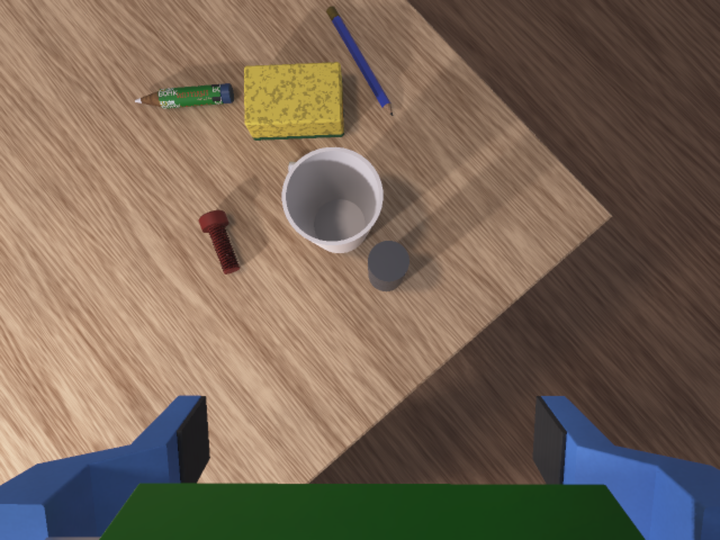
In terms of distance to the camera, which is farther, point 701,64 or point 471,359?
point 701,64

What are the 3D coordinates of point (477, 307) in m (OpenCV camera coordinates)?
(0.105, 0.034, 0.492)

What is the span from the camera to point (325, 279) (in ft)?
1.635

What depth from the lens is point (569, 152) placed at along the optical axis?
1210 mm

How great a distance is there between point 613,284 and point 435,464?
1.747ft

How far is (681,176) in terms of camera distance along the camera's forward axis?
1.197m

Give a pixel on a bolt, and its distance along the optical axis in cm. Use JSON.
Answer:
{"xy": [219, 239], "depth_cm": 48.6}

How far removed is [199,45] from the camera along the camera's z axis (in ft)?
1.749

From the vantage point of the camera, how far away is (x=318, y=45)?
1.741 ft

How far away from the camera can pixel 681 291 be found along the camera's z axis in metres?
1.162

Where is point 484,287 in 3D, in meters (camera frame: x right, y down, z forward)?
(0.112, 0.016, 0.495)

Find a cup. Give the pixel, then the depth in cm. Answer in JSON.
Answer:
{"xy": [333, 198], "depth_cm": 50.1}

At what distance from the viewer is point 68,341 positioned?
49.5 centimetres

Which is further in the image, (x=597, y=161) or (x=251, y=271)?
(x=597, y=161)

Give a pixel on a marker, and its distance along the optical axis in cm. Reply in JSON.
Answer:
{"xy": [190, 96], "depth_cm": 50.8}

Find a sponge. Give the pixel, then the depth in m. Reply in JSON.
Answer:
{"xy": [294, 101], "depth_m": 0.483}

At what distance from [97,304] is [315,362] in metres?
0.206

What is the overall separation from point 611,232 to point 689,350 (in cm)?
29.0

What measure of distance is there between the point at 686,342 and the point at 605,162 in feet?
1.368

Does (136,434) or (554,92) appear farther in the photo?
(554,92)

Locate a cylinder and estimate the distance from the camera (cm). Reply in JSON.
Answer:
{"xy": [387, 266], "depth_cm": 42.3}

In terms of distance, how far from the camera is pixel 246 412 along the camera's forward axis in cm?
48.3

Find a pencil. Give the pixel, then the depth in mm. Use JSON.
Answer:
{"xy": [359, 59], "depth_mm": 518}
